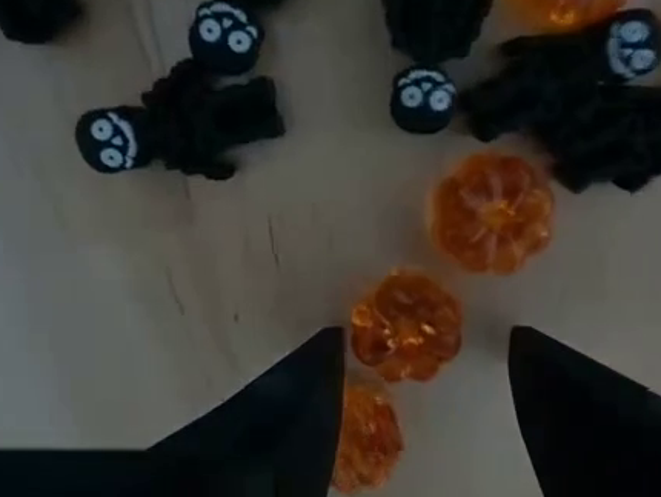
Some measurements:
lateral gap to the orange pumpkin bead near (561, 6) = right 2.0 cm
